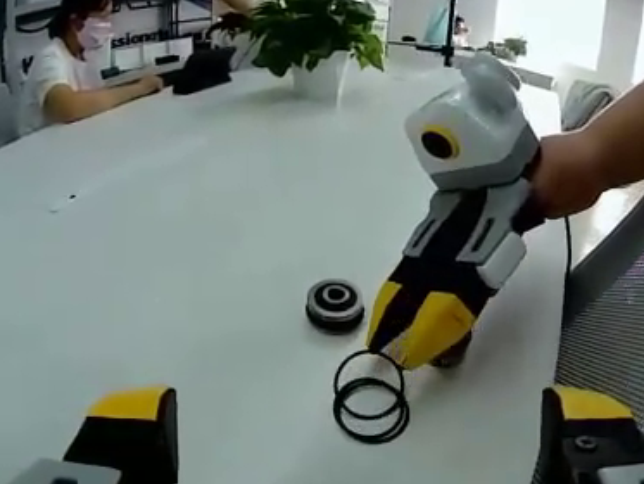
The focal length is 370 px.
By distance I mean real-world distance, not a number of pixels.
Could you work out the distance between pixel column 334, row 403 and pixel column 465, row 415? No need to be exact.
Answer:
~83 millimetres
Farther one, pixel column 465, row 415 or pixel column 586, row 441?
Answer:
Pixel column 465, row 415 is further away.
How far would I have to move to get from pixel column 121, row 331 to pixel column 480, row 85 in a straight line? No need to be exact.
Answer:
That's roughly 317 millimetres.
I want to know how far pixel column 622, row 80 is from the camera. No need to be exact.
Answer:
It's about 3107 millimetres away.
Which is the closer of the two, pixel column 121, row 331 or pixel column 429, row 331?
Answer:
Closer: pixel column 429, row 331
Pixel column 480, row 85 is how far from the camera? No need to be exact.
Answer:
About 192 millimetres.
